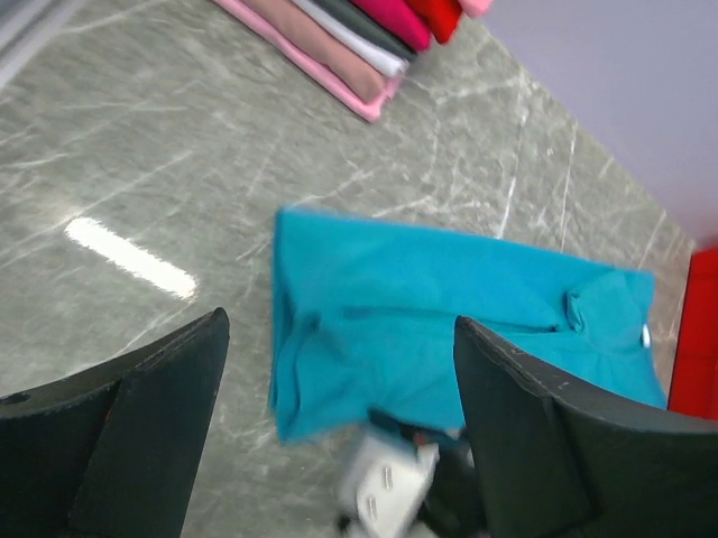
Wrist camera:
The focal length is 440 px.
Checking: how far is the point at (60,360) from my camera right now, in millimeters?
318
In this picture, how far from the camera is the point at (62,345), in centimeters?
32.0
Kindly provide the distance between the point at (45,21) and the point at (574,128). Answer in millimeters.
646
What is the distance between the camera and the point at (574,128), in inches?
25.5
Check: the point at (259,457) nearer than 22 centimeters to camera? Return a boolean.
False
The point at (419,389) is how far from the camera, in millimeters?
450
